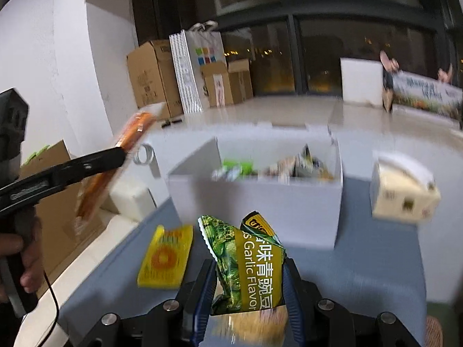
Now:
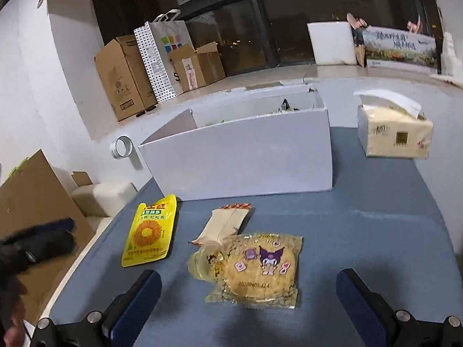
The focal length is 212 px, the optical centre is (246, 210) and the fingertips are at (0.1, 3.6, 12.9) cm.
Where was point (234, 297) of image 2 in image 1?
[234, 335]
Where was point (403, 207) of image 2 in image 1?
[392, 276]
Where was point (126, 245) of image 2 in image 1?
[143, 265]
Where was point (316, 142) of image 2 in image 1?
[326, 209]
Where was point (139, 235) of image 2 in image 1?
[156, 258]
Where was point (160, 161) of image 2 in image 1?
[182, 195]
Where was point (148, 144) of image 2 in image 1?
[173, 178]
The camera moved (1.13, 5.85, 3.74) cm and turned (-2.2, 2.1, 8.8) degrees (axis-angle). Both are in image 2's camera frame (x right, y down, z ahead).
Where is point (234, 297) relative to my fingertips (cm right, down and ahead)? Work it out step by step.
Match in image 1: (234, 335)
Lens distortion: too large to triangulate
Depth ≈ 18.7 cm
Right of the camera ≈ -1.1 cm
Down from the camera ≈ 8.1 cm
Offset = (right, down, depth) - fingertips = (-1.1, 8.1, 18.7) - (0.1, 3.6, 12.9) = (-1.2, 4.5, 5.8) cm
Between the fingers? no
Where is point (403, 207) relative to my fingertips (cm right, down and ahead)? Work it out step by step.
Match in image 1: (392, 276)
Lens distortion: too large to triangulate
Depth ≈ 22.5 cm
Right of the camera ≈ 20.7 cm
Down from the camera ≈ -0.4 cm
Offset = (right, down, depth) - fingertips = (20.7, -0.4, 22.5) - (0.1, 3.6, 12.9) = (20.6, -4.0, 9.6) cm
Between the fingers? no
